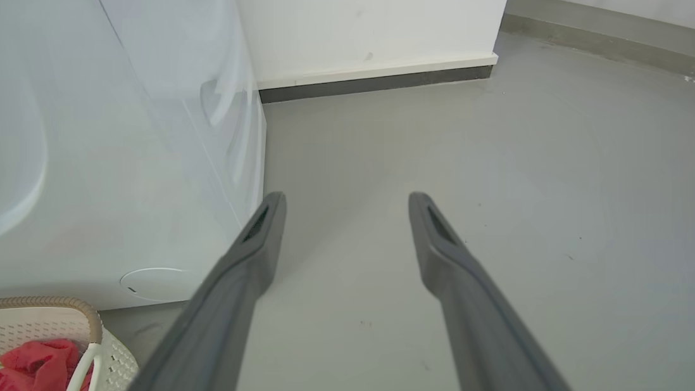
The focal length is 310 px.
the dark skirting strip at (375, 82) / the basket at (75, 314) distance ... 85.4 cm.
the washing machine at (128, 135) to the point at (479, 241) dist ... 56.6 cm.
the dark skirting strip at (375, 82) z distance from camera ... 93.5 cm.
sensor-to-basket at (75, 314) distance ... 38.1 cm.
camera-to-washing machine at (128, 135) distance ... 25.7 cm.
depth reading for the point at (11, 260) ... 36.0 cm.
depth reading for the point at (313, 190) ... 69.9 cm.
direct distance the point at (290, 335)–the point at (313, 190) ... 30.8 cm.
